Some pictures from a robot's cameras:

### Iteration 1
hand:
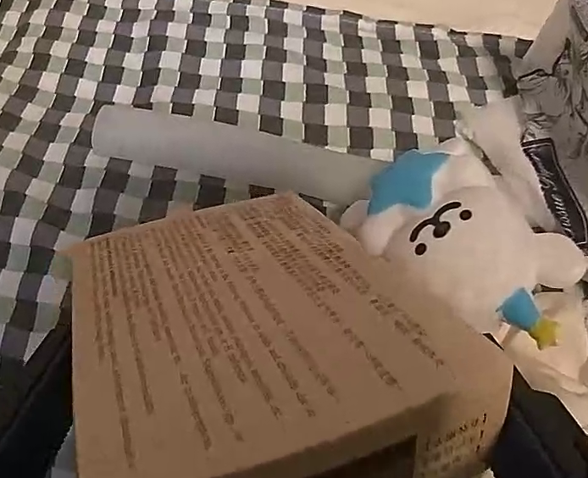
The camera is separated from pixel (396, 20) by 25.4cm.
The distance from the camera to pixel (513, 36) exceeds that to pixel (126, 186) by 7.1cm.
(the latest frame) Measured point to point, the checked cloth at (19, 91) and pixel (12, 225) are 7.2cm apart.

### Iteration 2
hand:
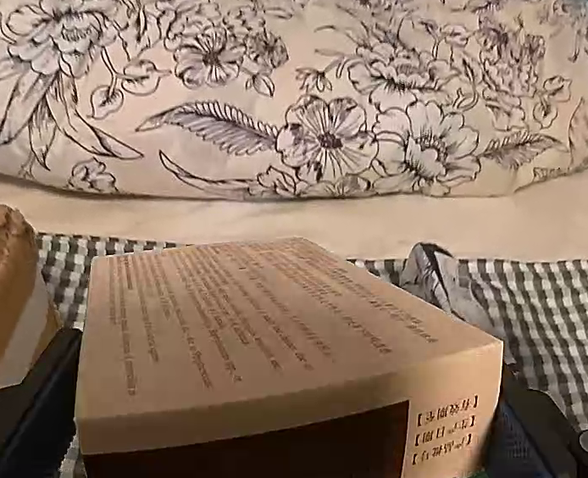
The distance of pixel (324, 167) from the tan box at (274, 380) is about 45.8cm.
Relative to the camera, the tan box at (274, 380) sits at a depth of 7.5cm.
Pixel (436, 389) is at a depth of 8.1cm.
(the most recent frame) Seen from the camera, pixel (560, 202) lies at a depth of 60.8cm.
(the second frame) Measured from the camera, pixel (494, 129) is 56.2cm away.
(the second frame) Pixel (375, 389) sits 7.6cm from the camera.
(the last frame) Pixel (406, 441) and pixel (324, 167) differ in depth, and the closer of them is pixel (406, 441).
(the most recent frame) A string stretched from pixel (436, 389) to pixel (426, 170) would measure 49.8cm.
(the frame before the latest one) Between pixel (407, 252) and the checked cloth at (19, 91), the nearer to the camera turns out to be pixel (407, 252).
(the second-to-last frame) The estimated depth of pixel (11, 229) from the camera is 17.2cm.
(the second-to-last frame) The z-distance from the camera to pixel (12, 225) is 17.3cm.
